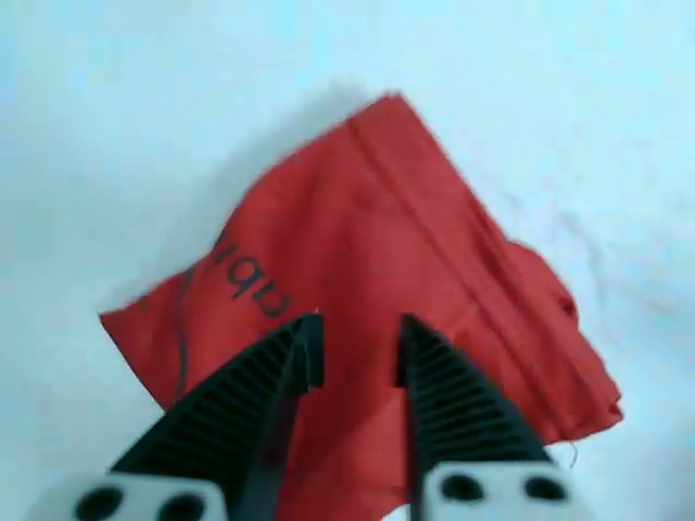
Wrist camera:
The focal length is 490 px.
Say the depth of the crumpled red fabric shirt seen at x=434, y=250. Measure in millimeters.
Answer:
approximately 169 mm
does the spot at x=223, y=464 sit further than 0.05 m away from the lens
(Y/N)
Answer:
Y
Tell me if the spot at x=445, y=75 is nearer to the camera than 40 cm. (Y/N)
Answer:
Y
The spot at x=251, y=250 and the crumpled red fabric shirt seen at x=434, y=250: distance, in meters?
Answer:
approximately 0.069 m
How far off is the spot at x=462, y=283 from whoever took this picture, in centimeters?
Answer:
approximately 17.0 cm
